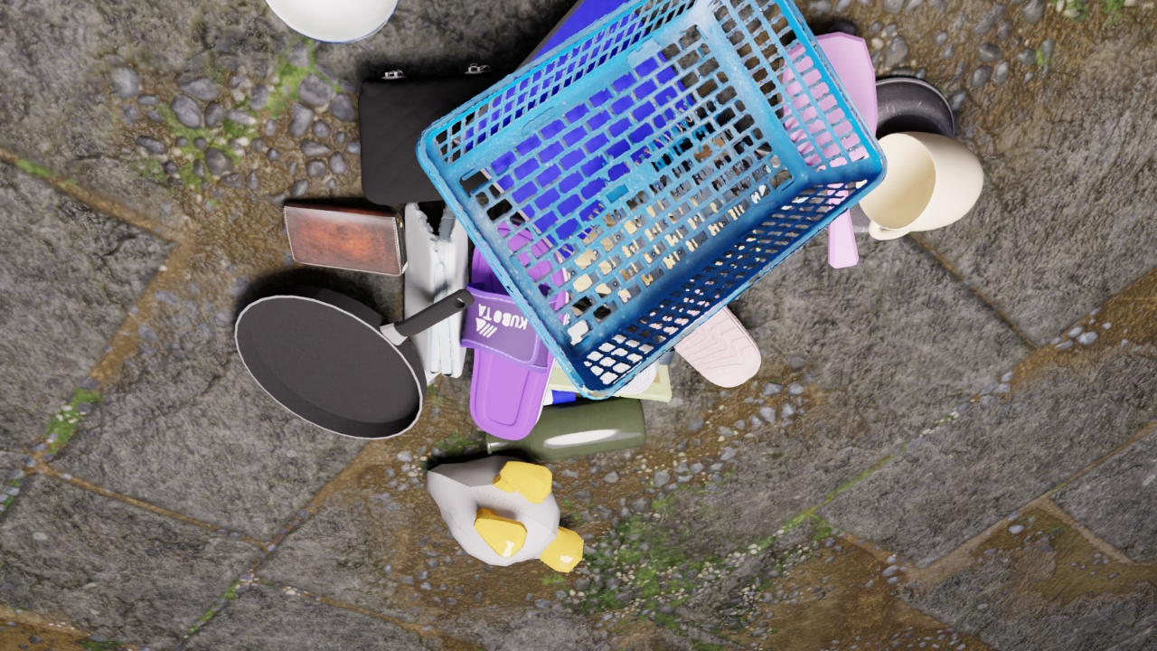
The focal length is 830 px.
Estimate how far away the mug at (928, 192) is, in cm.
85.5
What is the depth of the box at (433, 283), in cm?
89.8
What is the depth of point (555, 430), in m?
1.054
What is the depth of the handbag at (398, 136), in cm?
80.8
